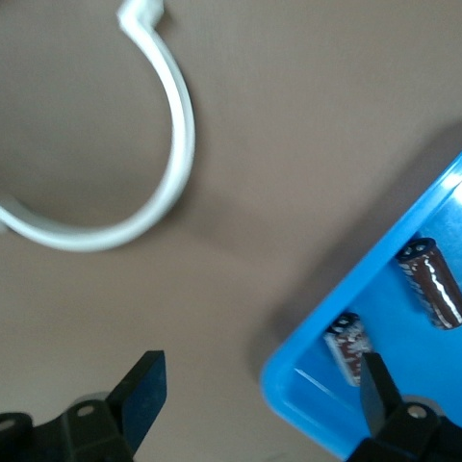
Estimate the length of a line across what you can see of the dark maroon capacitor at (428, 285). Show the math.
True span ≈ 2.7 cm
Endpoints: (416, 293), (451, 274)
Span in the image = √((451 − 416)² + (293 − 274)²) = 40 px
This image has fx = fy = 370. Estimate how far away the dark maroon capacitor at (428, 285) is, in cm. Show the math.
Depth = focal length × true span ÷ span in the image = 370 × 2.7 ÷ 40 = 25.0 cm
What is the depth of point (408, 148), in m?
0.258
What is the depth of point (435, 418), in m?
0.104
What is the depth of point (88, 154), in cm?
26.3
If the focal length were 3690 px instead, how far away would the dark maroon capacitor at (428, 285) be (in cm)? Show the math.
Depth = focal length × true span ÷ span in the image = 3690 × 2.7 ÷ 40 = 249.1 cm
